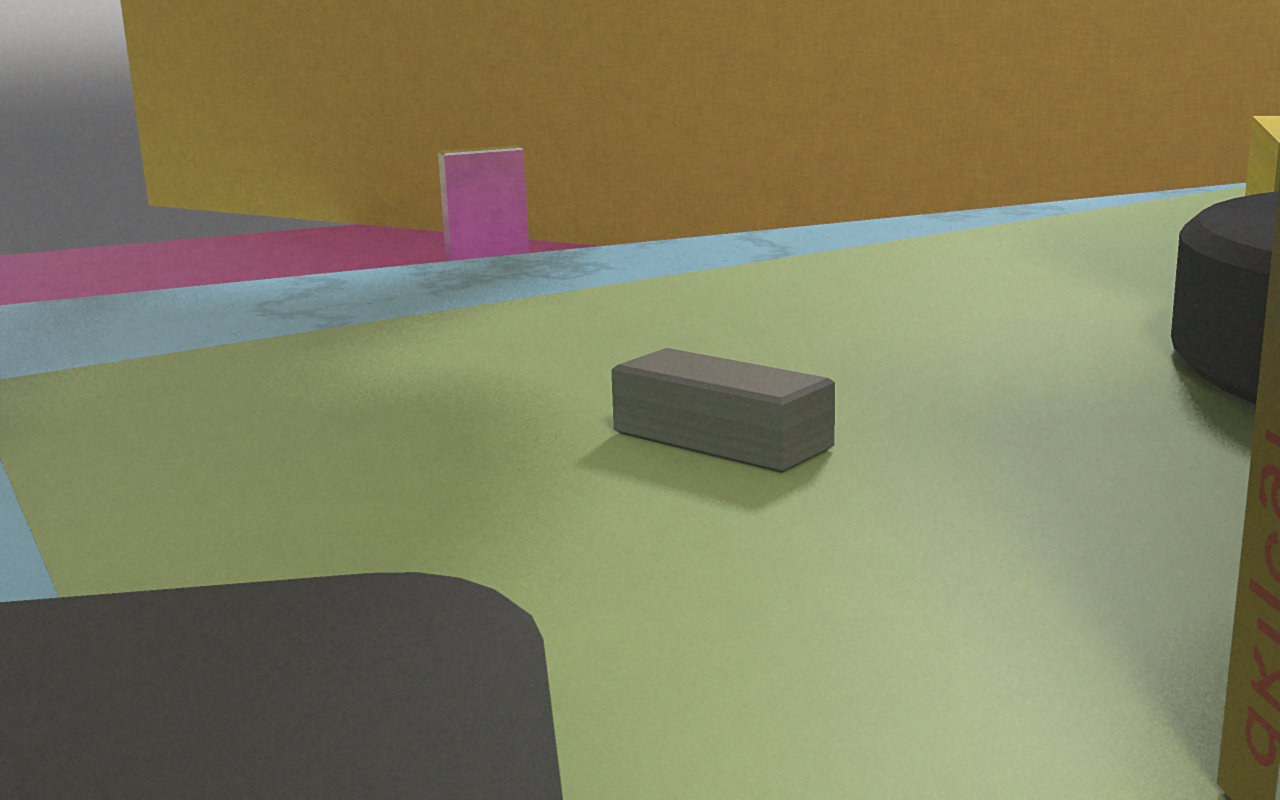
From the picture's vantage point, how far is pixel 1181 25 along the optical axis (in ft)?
10.412

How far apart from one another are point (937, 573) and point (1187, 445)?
88 mm

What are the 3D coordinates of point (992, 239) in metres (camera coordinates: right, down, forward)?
(0.130, -0.059, 0.507)

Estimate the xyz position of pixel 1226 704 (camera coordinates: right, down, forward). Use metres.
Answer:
(0.070, 0.036, 0.163)

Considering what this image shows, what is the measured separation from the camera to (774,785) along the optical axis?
0.171 meters

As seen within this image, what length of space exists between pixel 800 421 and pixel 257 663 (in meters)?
0.129

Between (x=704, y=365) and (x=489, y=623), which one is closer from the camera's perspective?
(x=489, y=623)

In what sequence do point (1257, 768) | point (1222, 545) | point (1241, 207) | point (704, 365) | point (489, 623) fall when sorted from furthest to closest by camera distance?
point (1241, 207), point (704, 365), point (1222, 545), point (489, 623), point (1257, 768)

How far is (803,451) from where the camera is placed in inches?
11.04

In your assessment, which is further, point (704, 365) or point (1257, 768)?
point (704, 365)

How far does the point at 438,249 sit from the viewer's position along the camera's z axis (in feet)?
13.967

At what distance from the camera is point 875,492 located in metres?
0.266

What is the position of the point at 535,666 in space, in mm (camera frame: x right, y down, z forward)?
(-14, 35, 183)

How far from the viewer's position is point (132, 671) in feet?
0.604

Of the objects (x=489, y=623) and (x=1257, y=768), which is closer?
(x=1257, y=768)

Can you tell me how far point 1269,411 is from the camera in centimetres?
15.0

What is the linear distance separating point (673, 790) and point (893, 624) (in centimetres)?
5.6

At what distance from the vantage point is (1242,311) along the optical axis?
0.305m

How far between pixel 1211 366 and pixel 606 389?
0.467 feet

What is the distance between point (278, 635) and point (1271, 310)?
0.134 meters

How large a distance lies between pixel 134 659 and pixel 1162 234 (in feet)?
1.388

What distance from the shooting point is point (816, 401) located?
0.281 meters

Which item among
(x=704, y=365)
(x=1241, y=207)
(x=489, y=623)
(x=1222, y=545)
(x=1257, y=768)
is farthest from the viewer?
(x=1241, y=207)
